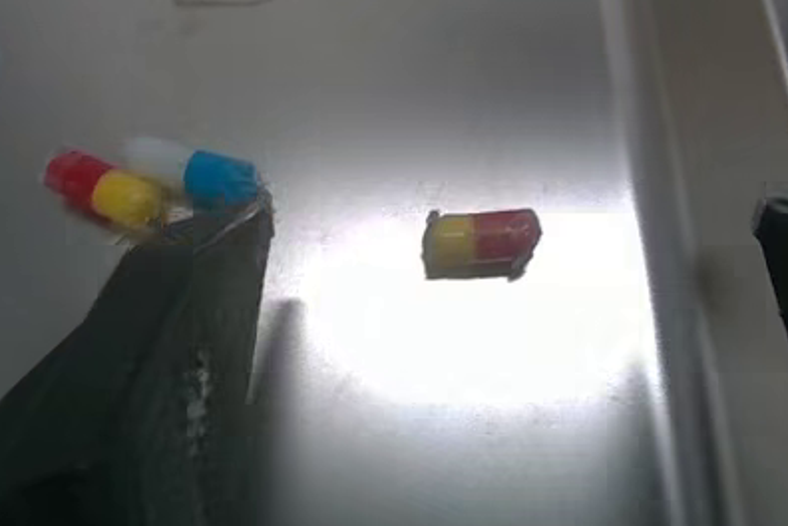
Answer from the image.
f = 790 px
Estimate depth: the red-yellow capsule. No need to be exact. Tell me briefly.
Its depth is about 12 cm.

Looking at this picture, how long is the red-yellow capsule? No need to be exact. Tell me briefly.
Somewhere around 2 cm.

